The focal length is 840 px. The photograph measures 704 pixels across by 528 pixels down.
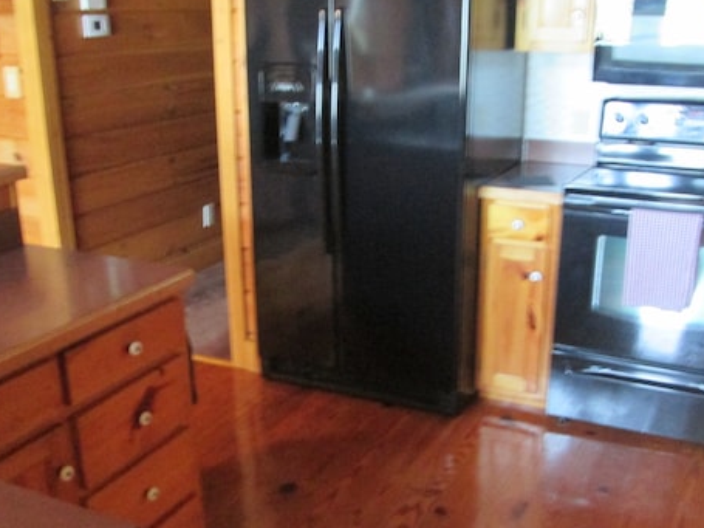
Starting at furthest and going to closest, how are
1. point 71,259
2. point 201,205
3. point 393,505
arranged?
point 201,205, point 393,505, point 71,259

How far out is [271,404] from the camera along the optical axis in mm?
3201

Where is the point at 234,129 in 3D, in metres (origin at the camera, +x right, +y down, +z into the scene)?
(-0.45, -0.52, 3.25)

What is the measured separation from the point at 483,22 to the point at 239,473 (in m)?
1.67

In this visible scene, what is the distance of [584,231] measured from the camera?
277 cm

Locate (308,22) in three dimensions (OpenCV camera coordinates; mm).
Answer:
(-146, -816, 2864)

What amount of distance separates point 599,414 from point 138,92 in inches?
99.3

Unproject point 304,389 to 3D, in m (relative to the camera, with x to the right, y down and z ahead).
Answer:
(-0.19, 0.50, 3.32)

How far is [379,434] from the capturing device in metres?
2.96

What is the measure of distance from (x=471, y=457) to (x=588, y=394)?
489 millimetres

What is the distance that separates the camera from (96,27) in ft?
11.9

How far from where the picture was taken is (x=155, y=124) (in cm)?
413

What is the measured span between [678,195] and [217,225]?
2.78 m

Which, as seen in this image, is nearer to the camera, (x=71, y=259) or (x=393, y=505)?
(x=71, y=259)

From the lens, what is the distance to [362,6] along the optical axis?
9.09 ft

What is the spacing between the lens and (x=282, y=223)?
3.13 meters

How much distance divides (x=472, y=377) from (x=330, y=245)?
0.73 metres

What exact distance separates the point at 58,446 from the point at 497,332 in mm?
1750

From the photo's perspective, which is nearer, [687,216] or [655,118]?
[687,216]

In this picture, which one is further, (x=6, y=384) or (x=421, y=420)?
(x=421, y=420)

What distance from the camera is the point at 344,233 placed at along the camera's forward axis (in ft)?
9.92

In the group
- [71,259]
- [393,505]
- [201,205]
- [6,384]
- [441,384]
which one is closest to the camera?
[6,384]

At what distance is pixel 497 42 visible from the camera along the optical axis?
9.50 ft
